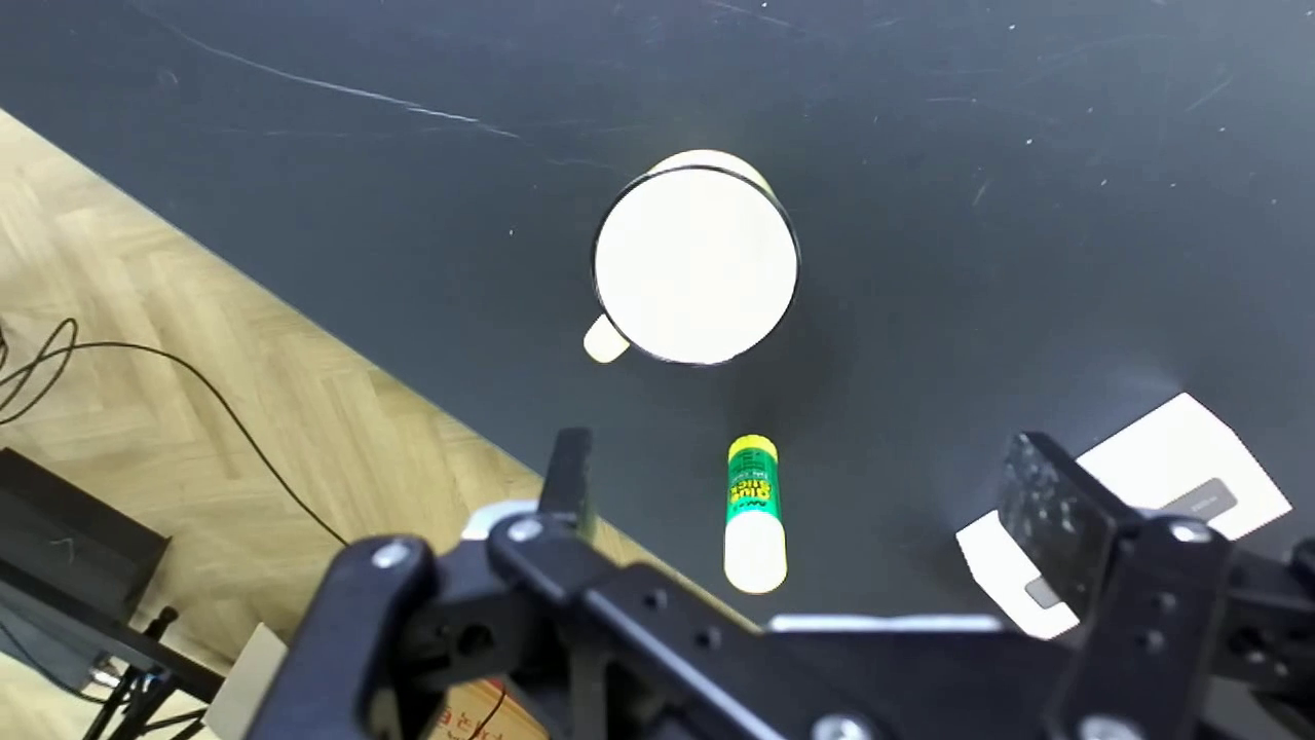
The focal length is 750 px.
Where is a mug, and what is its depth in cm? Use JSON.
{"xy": [696, 245], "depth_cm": 33.5}
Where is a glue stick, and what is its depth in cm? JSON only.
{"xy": [755, 532], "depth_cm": 38.2}
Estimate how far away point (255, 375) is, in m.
1.329
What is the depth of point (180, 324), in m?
1.301
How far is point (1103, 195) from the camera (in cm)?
39.2
